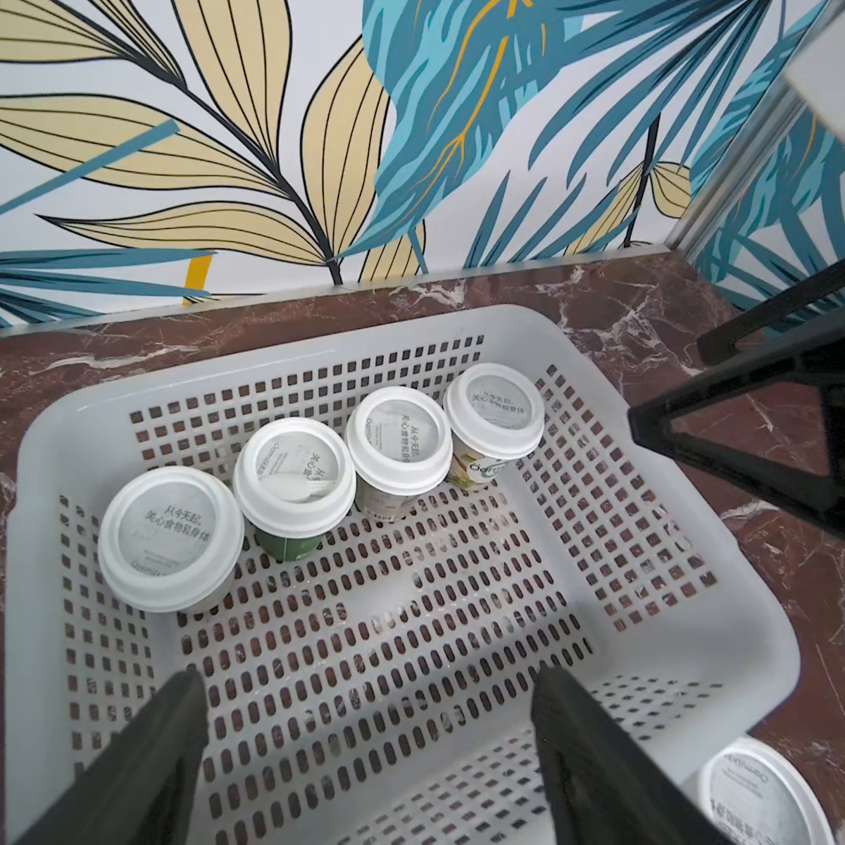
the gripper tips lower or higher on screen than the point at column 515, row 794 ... Higher
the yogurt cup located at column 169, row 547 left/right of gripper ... Left
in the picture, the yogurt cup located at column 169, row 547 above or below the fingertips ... Above
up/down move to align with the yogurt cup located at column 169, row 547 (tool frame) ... 7.8 cm down
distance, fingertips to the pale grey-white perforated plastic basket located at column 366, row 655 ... 22.3 cm
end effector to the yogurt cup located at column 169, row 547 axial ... 12.9 cm
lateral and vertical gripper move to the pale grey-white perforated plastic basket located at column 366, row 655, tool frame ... 0.1 cm to the left / 17.2 cm down
